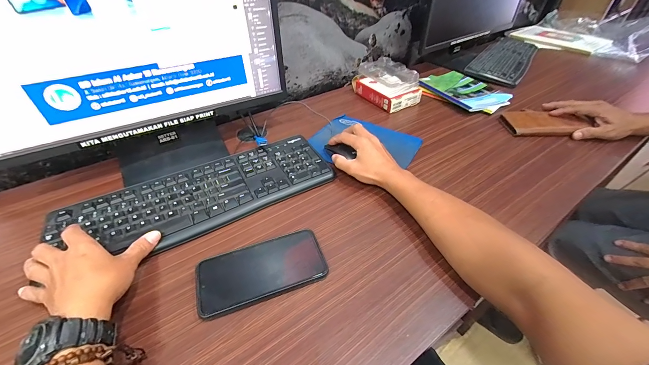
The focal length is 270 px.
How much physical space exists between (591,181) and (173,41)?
2.909 feet

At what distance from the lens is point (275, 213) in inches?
17.11

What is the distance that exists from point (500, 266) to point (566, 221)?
2.000 ft

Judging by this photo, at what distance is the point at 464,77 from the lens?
0.800 meters

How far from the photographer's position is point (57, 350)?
0.748 ft

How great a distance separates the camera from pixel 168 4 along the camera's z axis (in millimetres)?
412

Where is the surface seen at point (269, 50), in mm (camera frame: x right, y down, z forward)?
(-106, -253, 523)

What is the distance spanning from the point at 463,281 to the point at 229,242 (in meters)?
0.324

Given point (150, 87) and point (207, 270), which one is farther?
point (150, 87)

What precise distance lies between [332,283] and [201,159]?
356 millimetres

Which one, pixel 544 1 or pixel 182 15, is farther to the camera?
pixel 544 1

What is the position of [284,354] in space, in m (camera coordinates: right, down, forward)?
(-0.043, 0.185, 0.294)

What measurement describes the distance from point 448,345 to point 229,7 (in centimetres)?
120.1

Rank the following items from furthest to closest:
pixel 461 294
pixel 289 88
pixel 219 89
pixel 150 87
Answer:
pixel 289 88 > pixel 219 89 > pixel 150 87 > pixel 461 294

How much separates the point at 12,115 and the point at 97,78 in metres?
0.121

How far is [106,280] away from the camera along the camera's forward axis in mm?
289

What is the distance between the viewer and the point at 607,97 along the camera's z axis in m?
1.247

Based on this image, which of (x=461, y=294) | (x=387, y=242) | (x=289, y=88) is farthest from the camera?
(x=289, y=88)

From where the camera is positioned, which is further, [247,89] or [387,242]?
[247,89]

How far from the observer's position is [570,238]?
2.231 ft

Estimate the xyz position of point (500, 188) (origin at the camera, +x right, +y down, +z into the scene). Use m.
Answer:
(0.311, 0.011, 0.483)

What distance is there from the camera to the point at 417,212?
1.306 ft

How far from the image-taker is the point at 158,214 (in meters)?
0.418
